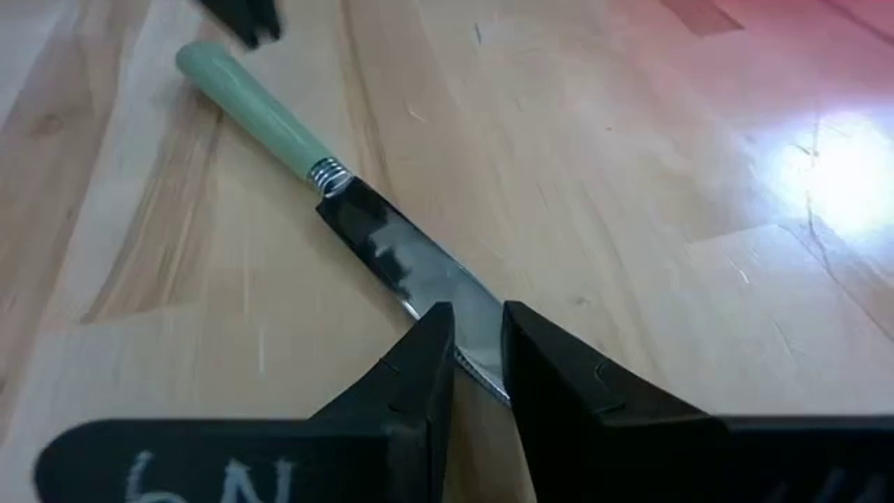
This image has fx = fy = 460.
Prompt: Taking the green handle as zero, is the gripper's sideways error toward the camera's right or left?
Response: right

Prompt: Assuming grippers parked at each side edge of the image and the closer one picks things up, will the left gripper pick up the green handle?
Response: yes

